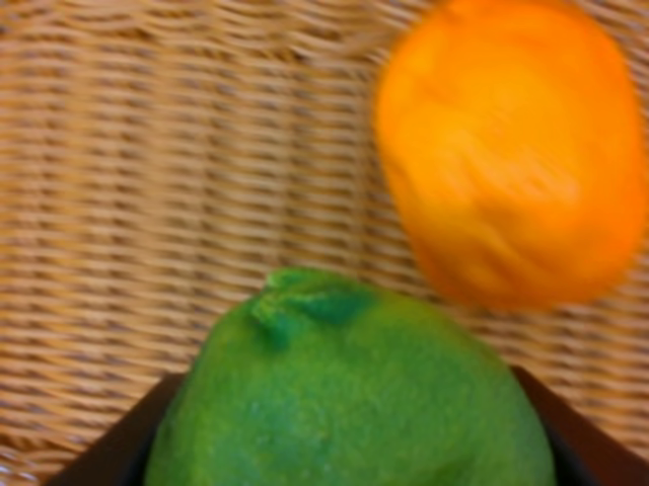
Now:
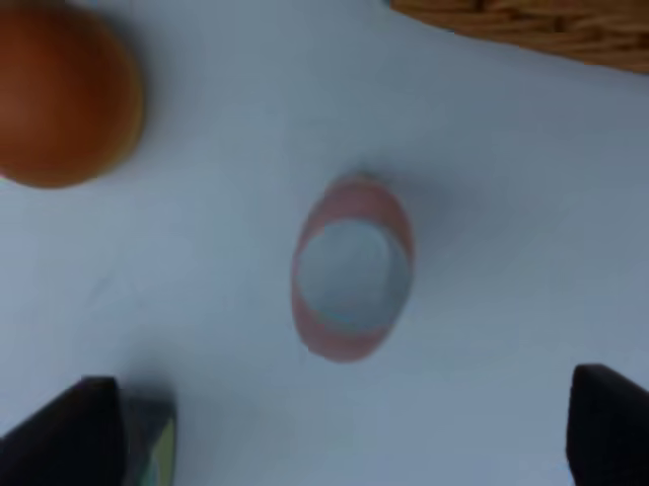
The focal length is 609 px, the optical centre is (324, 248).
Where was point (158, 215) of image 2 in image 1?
out of view
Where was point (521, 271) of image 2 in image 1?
out of view
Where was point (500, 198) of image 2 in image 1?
out of view
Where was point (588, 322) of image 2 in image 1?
out of view
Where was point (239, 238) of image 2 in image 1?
out of view
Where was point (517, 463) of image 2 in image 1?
out of view
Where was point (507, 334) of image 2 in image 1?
out of view
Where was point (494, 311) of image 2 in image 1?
out of view
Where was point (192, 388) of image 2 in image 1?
out of view
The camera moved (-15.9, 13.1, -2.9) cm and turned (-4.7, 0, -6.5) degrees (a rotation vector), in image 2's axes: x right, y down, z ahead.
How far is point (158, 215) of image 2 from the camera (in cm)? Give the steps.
Same point in image 1: out of view, so can't triangulate
Depth by eye ≈ 26.5 cm
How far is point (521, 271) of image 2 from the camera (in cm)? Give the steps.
Same point in image 1: out of view, so can't triangulate
Depth by eye ≈ 26.7 cm
